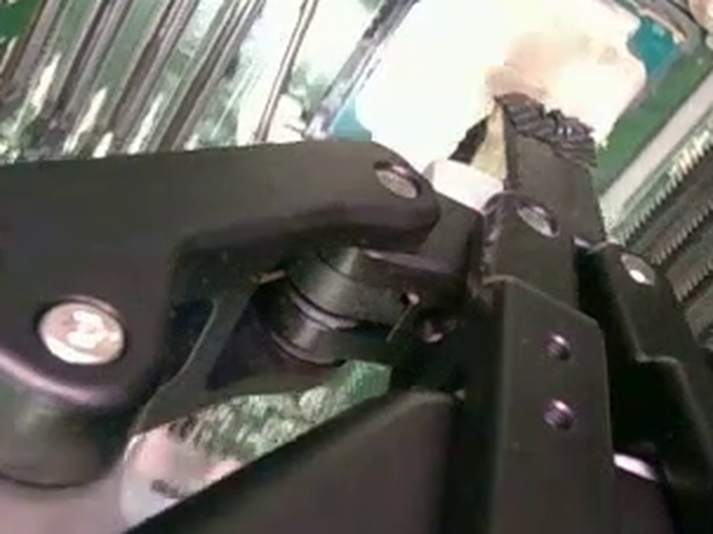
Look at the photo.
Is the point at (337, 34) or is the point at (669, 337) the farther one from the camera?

point at (337, 34)

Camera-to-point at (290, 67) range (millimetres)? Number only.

176

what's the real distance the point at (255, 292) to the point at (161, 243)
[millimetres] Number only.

27

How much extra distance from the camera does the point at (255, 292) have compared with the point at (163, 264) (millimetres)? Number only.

28

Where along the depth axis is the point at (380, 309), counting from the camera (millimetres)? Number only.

111

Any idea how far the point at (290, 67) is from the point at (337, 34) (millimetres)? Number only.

12

